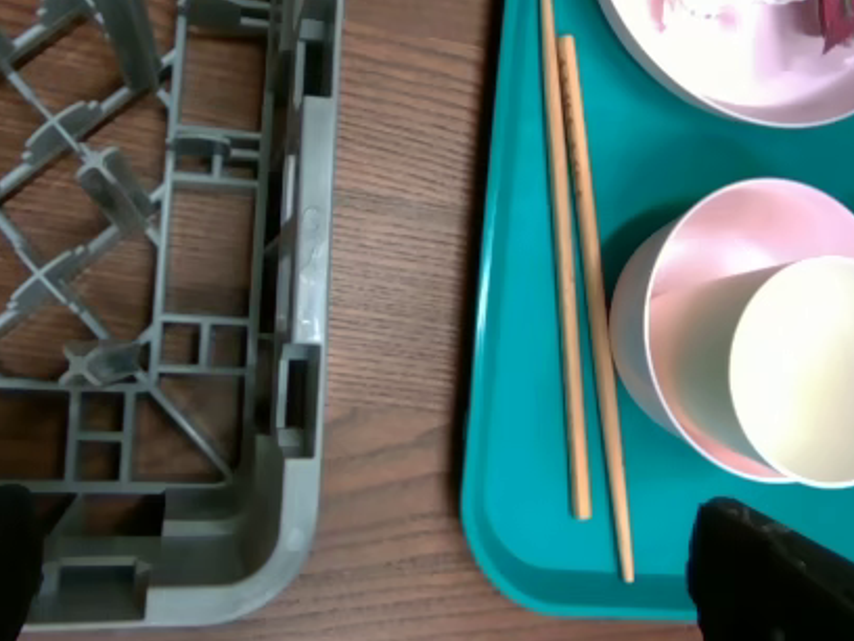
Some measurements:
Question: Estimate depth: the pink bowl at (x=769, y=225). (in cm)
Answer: 28.7 cm

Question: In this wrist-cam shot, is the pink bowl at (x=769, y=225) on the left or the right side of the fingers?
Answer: right

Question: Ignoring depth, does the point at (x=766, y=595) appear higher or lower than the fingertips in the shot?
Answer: lower

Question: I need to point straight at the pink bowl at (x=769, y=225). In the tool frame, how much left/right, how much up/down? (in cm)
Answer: 17.1 cm right, 3.2 cm down

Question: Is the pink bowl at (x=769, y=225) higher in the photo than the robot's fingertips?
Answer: yes

